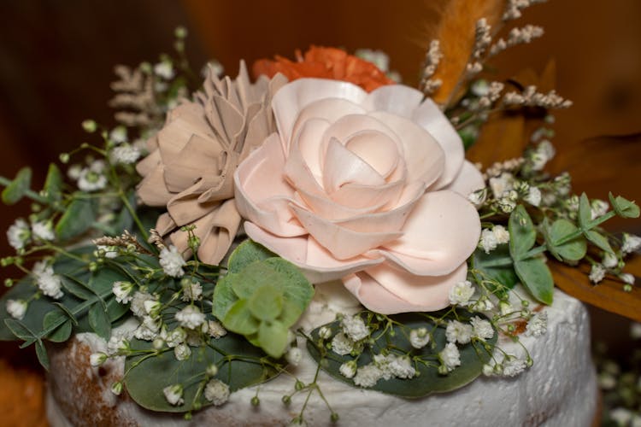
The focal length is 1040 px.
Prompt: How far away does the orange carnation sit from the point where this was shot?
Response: The orange carnation sits about 33.9 centimeters away.

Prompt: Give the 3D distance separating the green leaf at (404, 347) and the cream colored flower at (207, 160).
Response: Somewhere around 8.0 centimeters.

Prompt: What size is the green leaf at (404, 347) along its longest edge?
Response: It's about 5.1 centimeters long.

